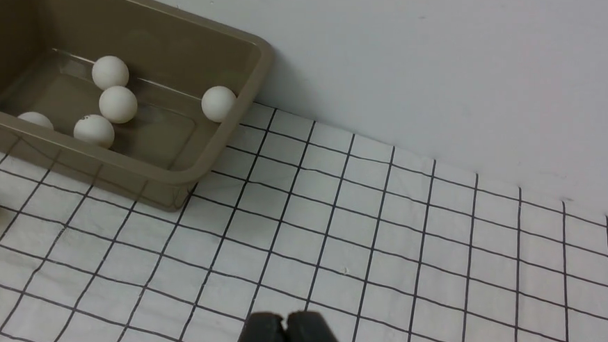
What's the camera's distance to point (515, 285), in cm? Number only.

63.0

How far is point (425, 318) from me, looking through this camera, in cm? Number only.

58.7

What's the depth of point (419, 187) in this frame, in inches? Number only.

27.3

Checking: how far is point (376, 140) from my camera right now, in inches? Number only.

28.9

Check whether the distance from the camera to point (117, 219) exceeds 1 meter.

No

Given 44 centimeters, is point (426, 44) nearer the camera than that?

No

